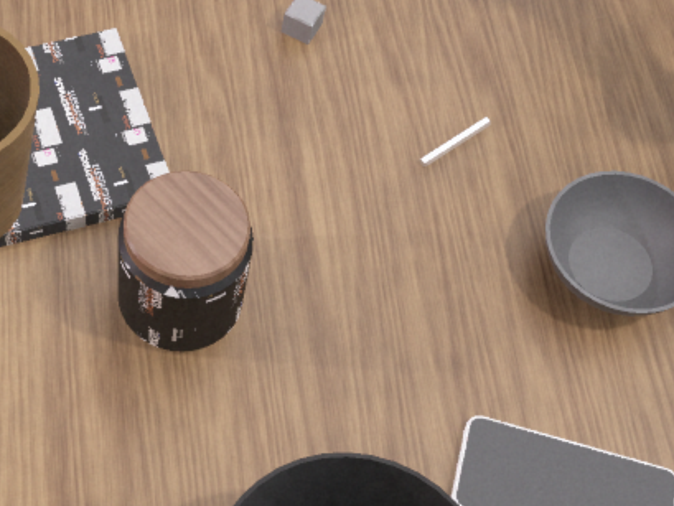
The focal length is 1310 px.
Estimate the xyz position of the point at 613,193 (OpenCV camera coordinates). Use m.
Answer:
(0.205, -0.044, 1.007)

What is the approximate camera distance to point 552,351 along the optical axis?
3.146 feet

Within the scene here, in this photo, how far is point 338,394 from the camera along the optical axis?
916 millimetres

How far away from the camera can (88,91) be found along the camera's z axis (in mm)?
992

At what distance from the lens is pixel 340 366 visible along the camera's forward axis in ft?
3.04

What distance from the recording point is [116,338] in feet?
2.99

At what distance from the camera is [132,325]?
90.2 cm

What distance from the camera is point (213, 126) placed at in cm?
101.3

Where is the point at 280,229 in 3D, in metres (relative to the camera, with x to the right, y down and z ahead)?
(-0.042, -0.017, 0.976)

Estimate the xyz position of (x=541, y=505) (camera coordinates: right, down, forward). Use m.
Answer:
(0.136, 0.168, 0.890)

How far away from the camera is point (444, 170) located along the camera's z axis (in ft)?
3.36

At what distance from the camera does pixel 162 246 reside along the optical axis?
0.83 m
